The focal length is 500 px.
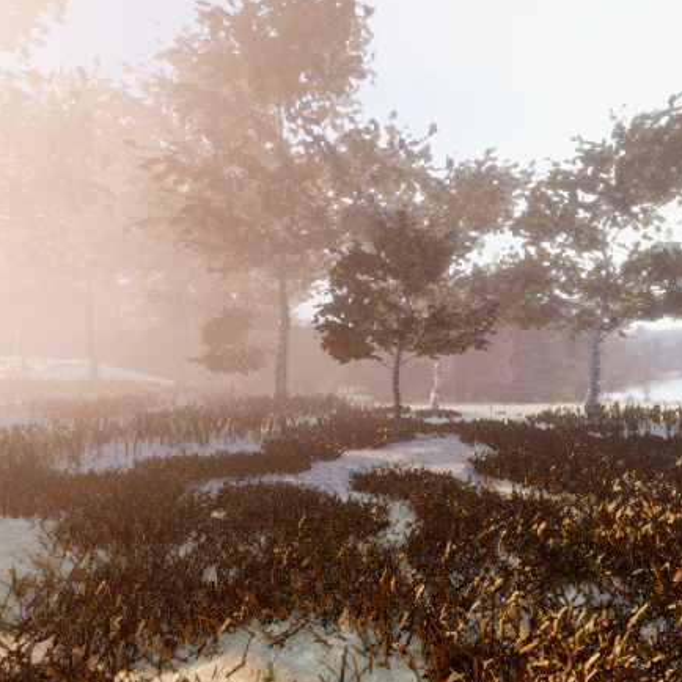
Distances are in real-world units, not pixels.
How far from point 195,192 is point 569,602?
104ft

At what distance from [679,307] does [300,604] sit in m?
31.4

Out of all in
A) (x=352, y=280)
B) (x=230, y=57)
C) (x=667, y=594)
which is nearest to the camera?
(x=667, y=594)

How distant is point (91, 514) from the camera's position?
9.42m

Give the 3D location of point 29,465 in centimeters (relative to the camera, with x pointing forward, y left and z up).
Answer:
(1415, 886, -360)

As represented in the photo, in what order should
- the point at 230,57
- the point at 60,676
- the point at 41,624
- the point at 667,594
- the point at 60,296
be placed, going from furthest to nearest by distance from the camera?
the point at 60,296 → the point at 230,57 → the point at 667,594 → the point at 41,624 → the point at 60,676

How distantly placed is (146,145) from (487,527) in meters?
60.4

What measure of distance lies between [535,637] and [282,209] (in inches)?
1011

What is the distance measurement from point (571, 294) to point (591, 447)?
18.0m

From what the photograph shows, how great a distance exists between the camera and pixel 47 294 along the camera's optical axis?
202 ft

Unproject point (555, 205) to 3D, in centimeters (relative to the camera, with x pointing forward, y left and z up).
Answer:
(3335, -1389, 861)

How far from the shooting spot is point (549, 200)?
110ft

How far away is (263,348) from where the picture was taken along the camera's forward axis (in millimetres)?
41738

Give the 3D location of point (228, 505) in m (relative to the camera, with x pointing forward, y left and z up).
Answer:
(10.41, 2.38, -3.51)

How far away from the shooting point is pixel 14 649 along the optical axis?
17.4 feet

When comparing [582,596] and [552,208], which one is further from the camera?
[552,208]

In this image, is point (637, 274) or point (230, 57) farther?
point (230, 57)

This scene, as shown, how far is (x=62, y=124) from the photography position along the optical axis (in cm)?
3735

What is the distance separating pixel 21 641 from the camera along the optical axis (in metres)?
5.46

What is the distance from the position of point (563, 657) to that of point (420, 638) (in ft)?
4.53

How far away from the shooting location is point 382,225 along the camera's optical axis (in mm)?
20216

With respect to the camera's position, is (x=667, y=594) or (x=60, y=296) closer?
(x=667, y=594)

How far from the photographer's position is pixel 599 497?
10.6 metres
